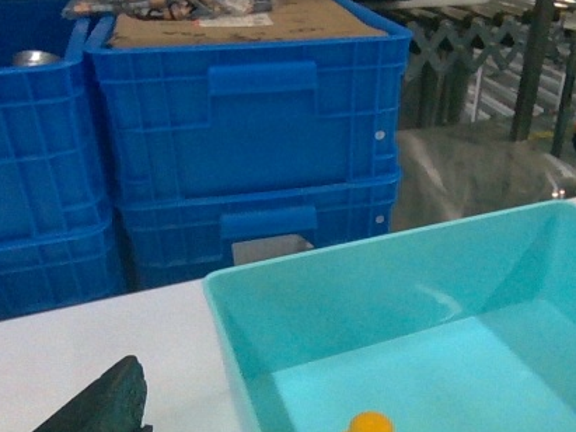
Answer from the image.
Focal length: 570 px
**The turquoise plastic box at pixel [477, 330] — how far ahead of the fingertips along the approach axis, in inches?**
11.9 in

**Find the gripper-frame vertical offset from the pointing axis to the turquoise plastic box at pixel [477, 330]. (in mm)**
248 mm down

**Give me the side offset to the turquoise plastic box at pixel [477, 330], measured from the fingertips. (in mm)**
116 mm right

